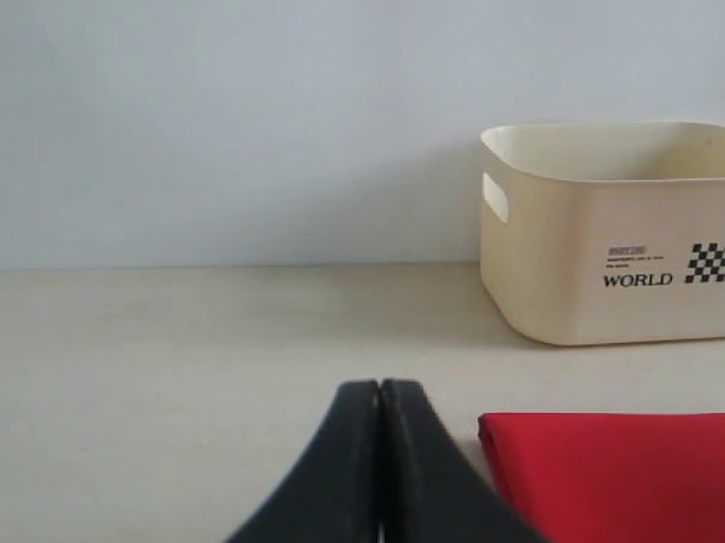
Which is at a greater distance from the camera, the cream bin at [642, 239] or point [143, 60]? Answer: Point [143, 60]
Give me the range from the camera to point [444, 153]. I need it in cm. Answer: Around 66.9 centimetres
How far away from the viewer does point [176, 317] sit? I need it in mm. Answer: Around 617 millimetres
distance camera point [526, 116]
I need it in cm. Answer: Around 65.7 centimetres
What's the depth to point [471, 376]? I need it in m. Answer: Around 0.532 metres
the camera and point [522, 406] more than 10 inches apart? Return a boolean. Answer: True
